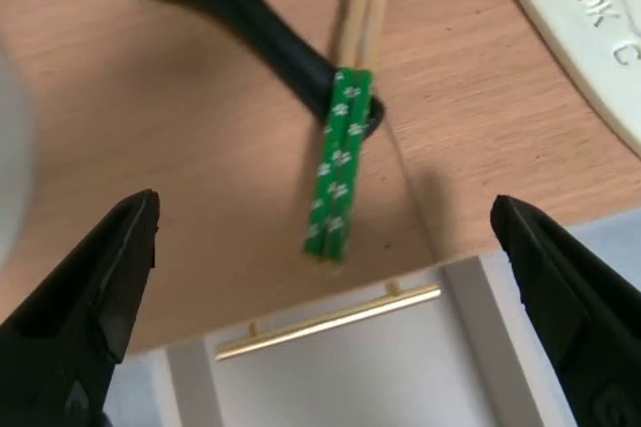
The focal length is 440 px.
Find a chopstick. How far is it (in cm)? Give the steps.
Position in the image: (326, 244)
Edges: (329, 112), (366, 119)
Apparent span = √((366 - 329)² + (119 - 112)²) = 38 px
Physical span ≈ 1.5 cm
Depth = focal length · physical span / apparent span = 440 · 1.5 / 38 = 17.4 cm
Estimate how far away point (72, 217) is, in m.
0.195
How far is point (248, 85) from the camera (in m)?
0.204
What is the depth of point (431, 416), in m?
0.530
